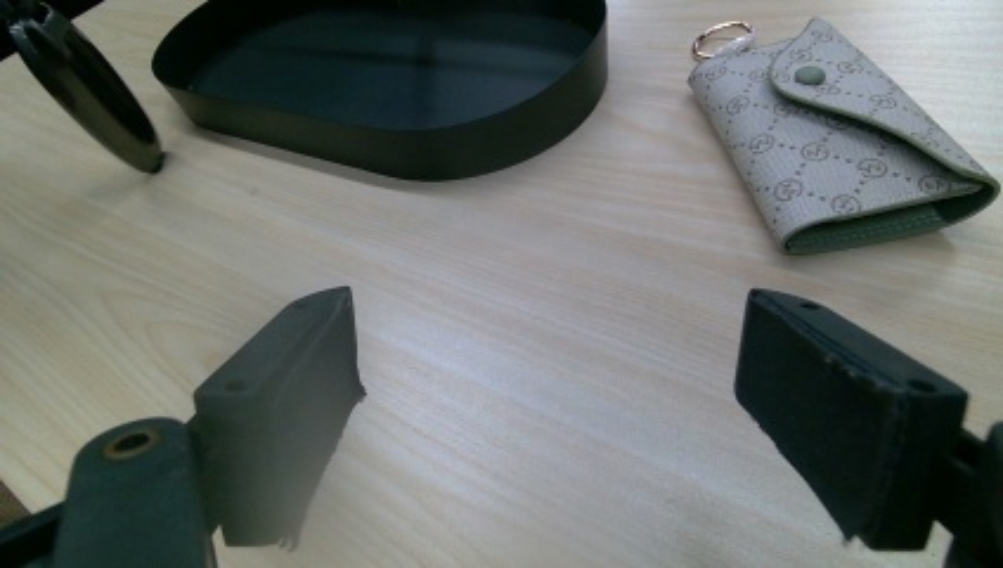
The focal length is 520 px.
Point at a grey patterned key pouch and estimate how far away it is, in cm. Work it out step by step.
Position in the image: (862, 178)
Opposite edges: (749, 188), (910, 97)
Size in the image = √((910 − 749)² + (188 − 97)²) = 185 px
True size ≈ 6.3 cm
Distance = focal length × true size / size in the image = 520 × 6.3 / 185 = 17.7 cm
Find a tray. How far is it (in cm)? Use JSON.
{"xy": [412, 88], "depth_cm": 29.0}
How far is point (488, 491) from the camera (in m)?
0.152
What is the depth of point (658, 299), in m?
0.180
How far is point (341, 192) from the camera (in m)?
0.249
